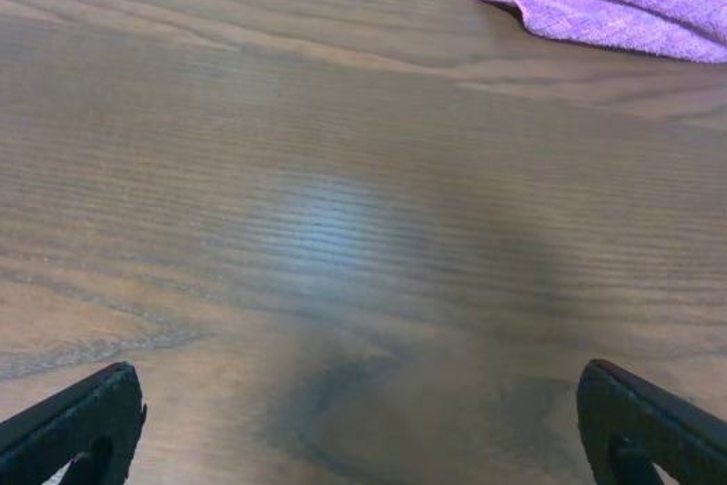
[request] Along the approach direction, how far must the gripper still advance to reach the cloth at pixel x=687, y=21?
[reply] 26.8 centimeters more.
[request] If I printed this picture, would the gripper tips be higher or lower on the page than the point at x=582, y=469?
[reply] The gripper tips are higher in the picture.
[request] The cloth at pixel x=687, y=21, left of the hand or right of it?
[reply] Easy: right.
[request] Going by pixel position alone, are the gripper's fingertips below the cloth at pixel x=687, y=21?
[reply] Yes.
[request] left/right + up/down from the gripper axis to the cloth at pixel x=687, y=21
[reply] Move the gripper 22.8 centimeters to the right and 7.6 centimeters up.
